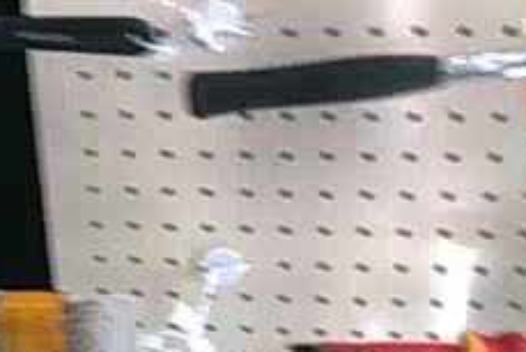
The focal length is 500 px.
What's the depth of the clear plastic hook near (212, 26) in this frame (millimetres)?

~341 millimeters

